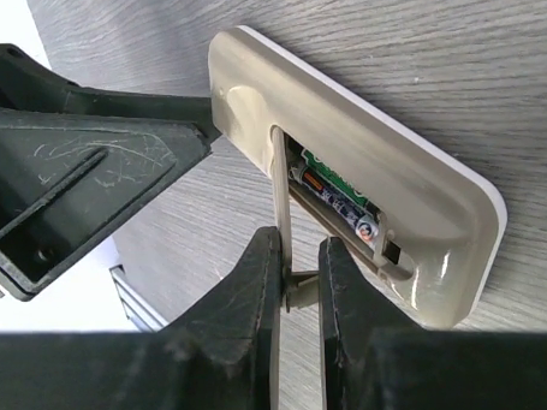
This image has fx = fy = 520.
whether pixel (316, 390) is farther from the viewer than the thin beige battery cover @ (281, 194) yes
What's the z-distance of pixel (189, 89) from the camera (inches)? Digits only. 10.8
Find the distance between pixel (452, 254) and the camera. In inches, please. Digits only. 5.0
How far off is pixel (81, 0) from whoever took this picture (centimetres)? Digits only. 37.9
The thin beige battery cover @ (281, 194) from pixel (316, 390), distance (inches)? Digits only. 6.3
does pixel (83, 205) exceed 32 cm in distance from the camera no
